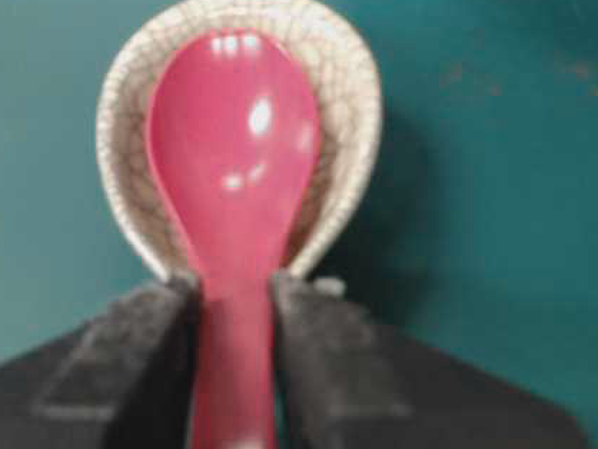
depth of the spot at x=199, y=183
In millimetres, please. 193mm
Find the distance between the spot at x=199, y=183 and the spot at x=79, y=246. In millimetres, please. 44mm
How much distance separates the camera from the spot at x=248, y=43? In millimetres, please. 210mm
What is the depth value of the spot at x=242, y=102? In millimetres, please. 203mm
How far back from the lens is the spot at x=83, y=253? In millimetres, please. 219mm
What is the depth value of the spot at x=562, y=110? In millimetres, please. 239mm
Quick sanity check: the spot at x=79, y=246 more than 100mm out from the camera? yes
